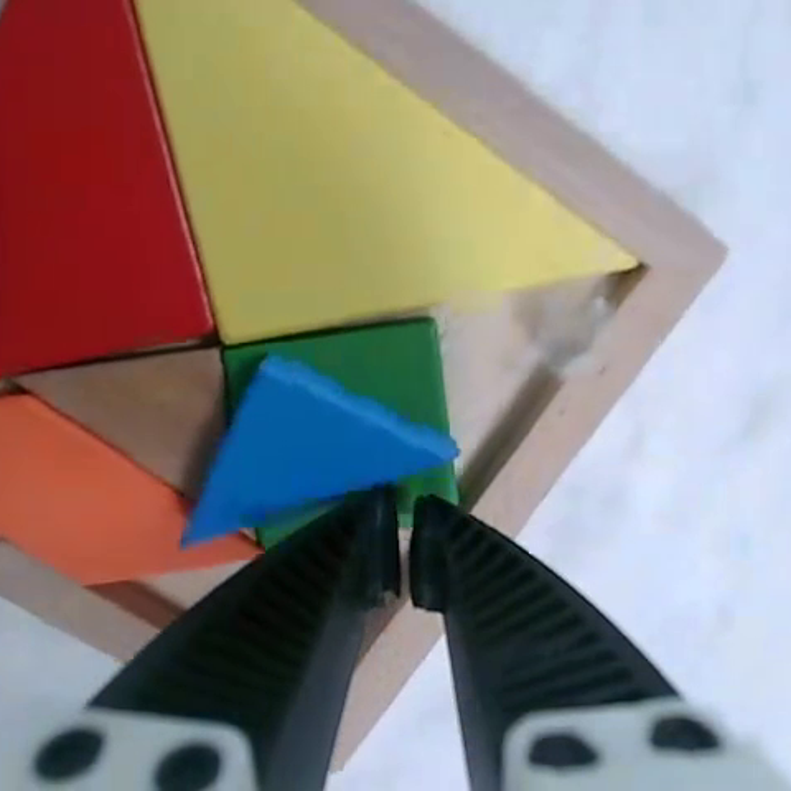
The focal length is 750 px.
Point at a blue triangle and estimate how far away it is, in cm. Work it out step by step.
Location: (294, 454)
Edge pixels: (270, 357), (320, 501)
Apparent size = sqrt((320 - 270)^2 + (501 - 357)^2) = 152 px
Physical size ≈ 2.7 cm
Distance from the camera = focal length * physical size / apparent size = 750 * 2.7 / 152 = 13.3 cm
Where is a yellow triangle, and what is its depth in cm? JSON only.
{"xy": [327, 183], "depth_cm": 11.9}
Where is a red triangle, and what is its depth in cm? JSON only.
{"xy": [46, 216], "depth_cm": 12.0}
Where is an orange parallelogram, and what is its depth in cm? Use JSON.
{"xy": [46, 485], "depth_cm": 13.0}
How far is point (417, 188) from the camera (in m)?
0.120
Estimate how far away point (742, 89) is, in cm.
13.1
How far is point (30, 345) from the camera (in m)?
0.124
